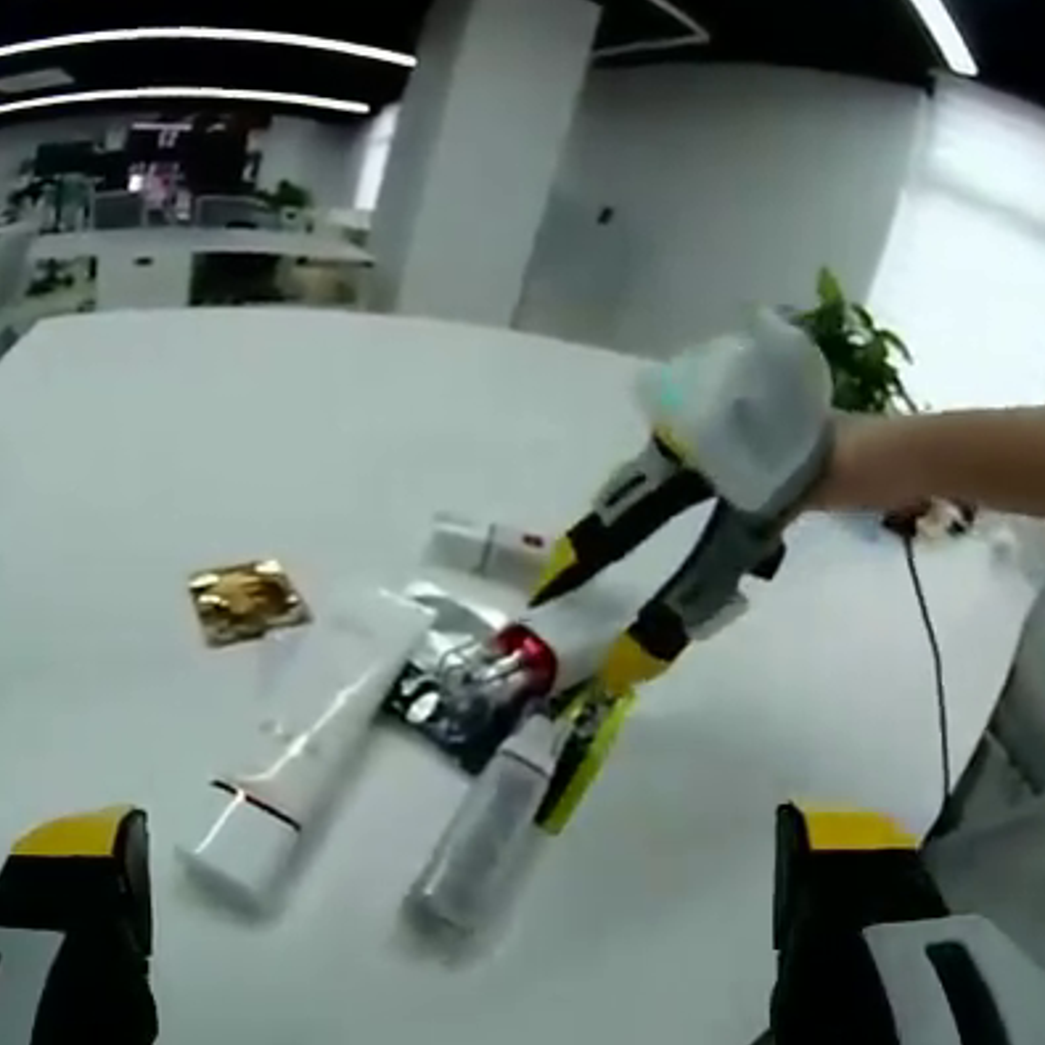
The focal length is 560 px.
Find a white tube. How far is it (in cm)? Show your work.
Location: (329, 691)
Edges: (265, 718), (348, 765)
Size in the image = √((348 − 265)² + (765 − 718)²) = 95 px
Real size ≈ 4.0 cm
Distance = focal length × real size / size in the image = 560 × 4.0 / 95 = 23.6 cm
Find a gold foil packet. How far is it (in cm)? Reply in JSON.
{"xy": [247, 599], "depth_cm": 32.1}
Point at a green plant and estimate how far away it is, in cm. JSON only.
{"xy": [858, 347], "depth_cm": 77.2}
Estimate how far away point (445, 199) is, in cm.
226.6
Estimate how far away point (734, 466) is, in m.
0.200
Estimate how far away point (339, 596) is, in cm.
31.3
